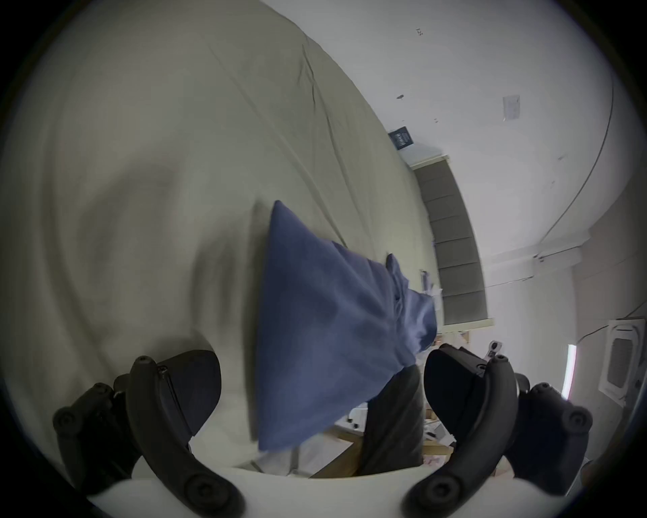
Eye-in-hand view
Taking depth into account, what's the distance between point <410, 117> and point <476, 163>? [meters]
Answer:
0.821 meters
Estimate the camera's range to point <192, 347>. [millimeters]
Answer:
69 millimeters
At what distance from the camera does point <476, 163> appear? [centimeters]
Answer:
116.9 centimeters
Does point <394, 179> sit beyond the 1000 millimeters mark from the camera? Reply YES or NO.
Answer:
NO
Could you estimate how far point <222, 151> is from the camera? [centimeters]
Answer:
9.8 centimeters
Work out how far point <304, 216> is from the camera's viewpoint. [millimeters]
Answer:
153 millimeters
